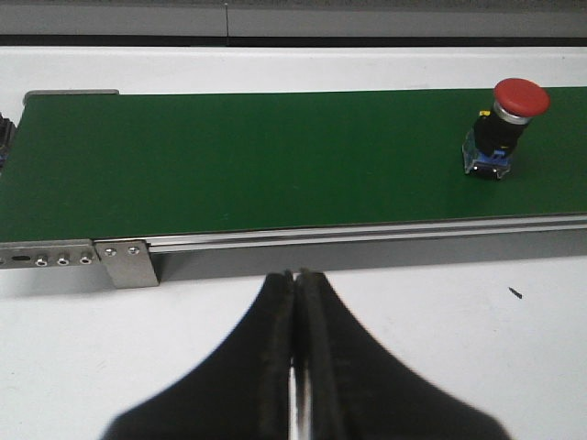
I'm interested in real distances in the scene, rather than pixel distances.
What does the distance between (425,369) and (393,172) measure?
15.3 cm

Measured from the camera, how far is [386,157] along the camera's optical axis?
0.37 metres

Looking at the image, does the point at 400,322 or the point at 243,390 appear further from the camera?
the point at 400,322

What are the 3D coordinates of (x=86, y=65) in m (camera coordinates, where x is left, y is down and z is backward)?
(0.238, -0.154, -0.521)

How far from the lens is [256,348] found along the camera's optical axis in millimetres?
80

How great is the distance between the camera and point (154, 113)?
1.268ft

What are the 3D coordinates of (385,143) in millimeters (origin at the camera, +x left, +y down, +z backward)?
(-78, -48, -383)

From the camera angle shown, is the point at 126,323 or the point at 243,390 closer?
the point at 243,390

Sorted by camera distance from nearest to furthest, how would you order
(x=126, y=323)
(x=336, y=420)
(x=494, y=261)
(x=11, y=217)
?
(x=336, y=420) < (x=11, y=217) < (x=126, y=323) < (x=494, y=261)

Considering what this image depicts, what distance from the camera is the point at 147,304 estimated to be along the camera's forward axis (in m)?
0.36

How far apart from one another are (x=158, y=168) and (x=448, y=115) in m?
0.26

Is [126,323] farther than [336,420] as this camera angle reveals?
Yes

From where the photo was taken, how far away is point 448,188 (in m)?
0.36

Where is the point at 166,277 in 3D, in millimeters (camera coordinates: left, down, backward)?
(105, 64, -371)

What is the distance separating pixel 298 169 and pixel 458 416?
30.4 cm

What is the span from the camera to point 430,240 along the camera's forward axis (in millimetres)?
410

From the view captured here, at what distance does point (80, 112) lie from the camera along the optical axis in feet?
1.25

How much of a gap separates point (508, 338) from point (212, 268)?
245 millimetres

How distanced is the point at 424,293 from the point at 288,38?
359mm

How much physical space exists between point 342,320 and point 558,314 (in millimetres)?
358

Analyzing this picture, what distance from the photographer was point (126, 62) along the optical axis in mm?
528

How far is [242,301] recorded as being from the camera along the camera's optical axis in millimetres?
364

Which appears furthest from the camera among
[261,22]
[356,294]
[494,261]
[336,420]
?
[261,22]
